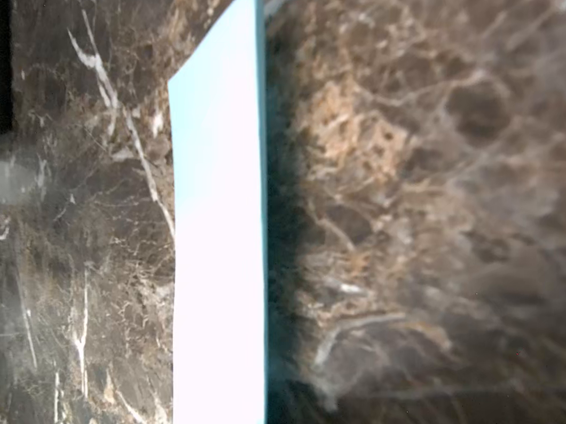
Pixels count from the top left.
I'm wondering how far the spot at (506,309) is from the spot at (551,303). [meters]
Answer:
Roughly 0.006 m.
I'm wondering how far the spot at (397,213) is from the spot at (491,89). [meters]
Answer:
Roughly 0.025 m.
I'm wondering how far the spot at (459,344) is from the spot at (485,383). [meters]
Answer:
Roughly 0.007 m.
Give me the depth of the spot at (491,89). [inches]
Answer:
Roughly 2.6 in.
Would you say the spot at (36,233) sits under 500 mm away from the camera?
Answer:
Yes.
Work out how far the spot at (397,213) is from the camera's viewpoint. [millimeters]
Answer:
Roughly 75 mm.
